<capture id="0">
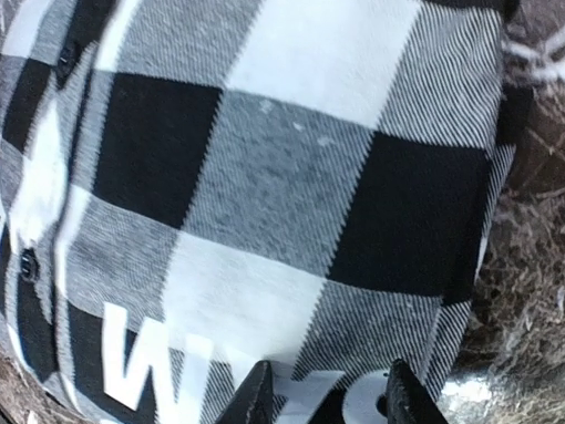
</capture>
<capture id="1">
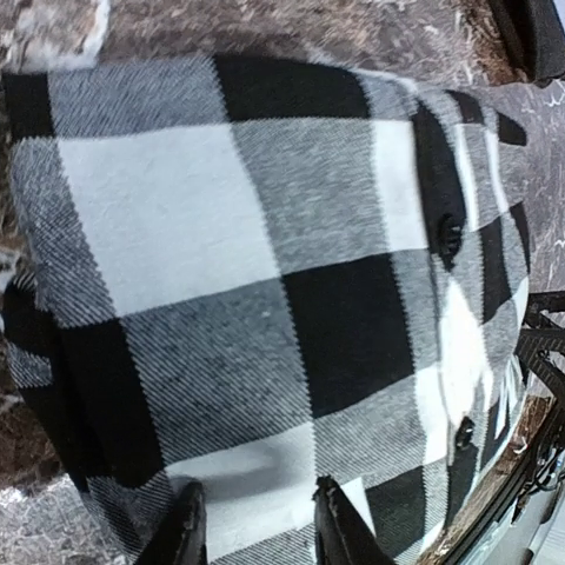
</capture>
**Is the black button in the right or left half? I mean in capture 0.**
left

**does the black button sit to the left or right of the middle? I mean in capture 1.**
right

